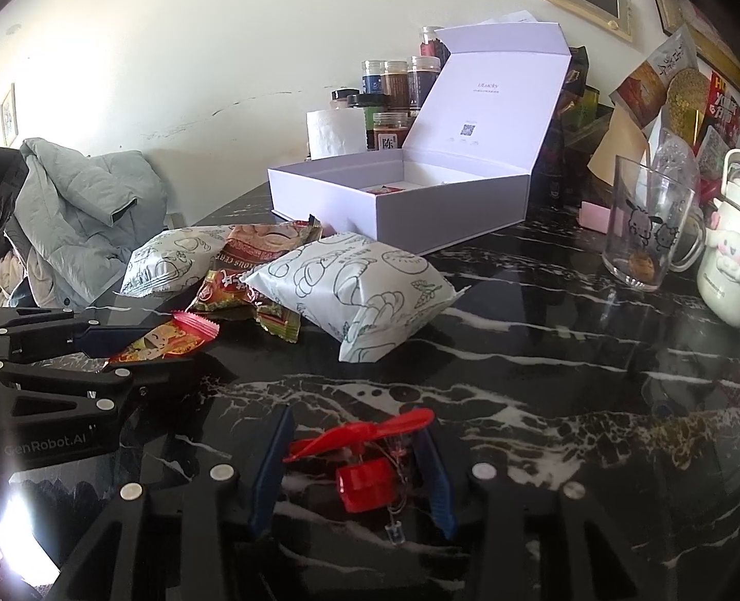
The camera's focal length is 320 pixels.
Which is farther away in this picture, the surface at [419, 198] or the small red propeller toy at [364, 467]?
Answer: surface at [419, 198]
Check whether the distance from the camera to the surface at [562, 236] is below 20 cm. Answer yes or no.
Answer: No
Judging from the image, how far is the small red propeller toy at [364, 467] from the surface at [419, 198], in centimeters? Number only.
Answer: 19.4
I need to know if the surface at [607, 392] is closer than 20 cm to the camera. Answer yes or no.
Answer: Yes
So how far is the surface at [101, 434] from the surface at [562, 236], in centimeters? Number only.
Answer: 40.8
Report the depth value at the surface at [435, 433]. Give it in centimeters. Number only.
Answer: 9.3
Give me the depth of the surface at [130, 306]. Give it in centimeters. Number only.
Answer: 22.0
